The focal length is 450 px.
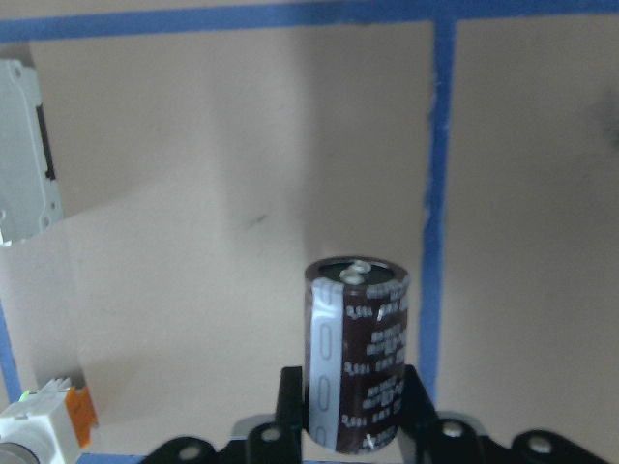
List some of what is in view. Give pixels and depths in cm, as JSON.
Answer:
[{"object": "capacitor", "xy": [360, 339], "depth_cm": 12.2}]

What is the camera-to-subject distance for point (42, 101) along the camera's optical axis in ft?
0.690

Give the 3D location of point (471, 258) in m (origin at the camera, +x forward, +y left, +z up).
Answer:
(0.214, -0.075, -0.013)

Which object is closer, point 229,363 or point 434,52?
point 434,52

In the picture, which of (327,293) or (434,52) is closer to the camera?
(327,293)

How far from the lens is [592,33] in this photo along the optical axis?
184 millimetres

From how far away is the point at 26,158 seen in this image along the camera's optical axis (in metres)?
0.204

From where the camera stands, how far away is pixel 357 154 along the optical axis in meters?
0.205

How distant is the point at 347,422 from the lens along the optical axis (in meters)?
0.127

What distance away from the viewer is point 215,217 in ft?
0.719

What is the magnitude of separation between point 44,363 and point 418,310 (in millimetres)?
208

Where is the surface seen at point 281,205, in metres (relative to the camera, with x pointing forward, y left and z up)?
(0.215, 0.015, 0.012)

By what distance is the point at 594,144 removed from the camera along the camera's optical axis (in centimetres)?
19.6

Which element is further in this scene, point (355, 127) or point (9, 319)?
point (9, 319)

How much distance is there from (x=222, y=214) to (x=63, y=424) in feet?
0.457

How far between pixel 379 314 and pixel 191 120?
135 millimetres

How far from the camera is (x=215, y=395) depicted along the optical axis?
247 millimetres

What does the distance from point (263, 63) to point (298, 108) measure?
2.5cm
